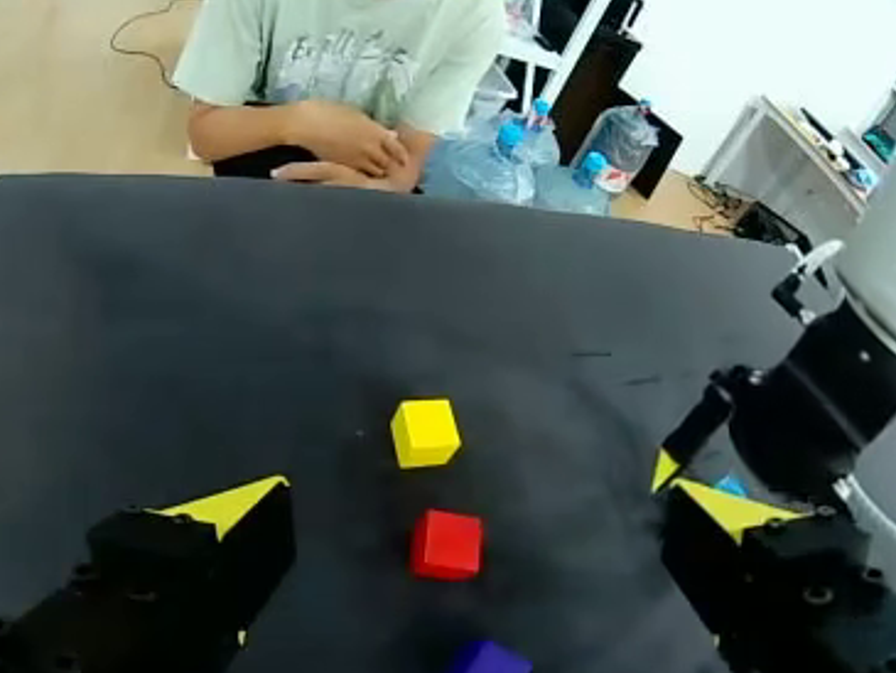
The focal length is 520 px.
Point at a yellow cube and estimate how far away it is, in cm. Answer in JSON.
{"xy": [423, 428], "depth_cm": 28.5}
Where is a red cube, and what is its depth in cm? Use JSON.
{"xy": [445, 546], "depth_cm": 24.4}
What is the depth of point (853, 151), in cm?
269.2
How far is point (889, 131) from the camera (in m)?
2.526
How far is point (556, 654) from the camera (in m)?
0.246
